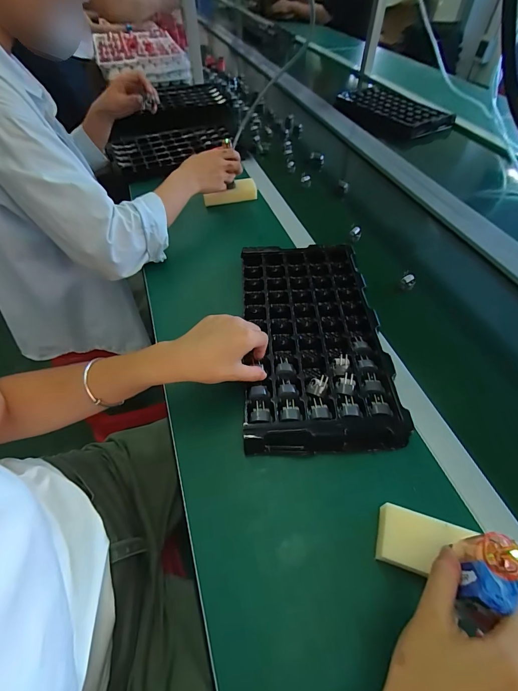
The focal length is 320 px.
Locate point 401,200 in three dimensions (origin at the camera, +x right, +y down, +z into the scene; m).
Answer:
(0.447, -0.456, 1.012)

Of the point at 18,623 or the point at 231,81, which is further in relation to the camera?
the point at 231,81

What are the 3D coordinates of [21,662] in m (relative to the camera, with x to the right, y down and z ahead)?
(-0.144, 0.192, 0.195)

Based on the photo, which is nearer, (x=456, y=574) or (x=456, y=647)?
(x=456, y=647)

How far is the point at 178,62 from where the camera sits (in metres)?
1.22

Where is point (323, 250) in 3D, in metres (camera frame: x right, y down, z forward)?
(0.117, -0.171, 0.578)

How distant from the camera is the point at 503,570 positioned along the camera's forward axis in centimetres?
23.8

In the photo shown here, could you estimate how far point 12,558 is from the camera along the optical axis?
8.36 inches

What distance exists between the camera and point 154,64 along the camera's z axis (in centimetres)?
119.7

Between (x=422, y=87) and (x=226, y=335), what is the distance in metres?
1.51

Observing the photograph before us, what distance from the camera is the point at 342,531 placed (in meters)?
0.34

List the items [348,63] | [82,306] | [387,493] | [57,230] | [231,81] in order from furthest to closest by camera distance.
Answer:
[348,63] → [231,81] → [82,306] → [57,230] → [387,493]

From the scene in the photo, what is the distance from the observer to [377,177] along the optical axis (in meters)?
0.98

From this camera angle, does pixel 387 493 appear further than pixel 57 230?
No

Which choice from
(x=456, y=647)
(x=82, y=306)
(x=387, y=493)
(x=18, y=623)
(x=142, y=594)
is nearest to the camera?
(x=18, y=623)

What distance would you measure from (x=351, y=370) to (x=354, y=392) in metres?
0.03

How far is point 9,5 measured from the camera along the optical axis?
0.67 meters

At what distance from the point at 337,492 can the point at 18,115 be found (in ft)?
2.12

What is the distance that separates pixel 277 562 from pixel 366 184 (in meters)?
1.06

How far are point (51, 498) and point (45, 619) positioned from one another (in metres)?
0.16

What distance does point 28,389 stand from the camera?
0.37 m

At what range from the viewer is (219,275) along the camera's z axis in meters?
0.69

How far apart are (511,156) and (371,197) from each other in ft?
1.18
